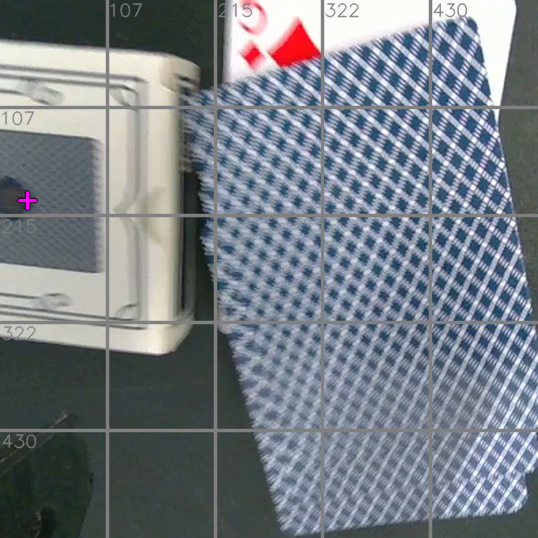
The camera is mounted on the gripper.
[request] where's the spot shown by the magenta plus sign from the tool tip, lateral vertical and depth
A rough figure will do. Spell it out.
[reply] Six centimetres to the left; four centimetres up; three centimetres forward
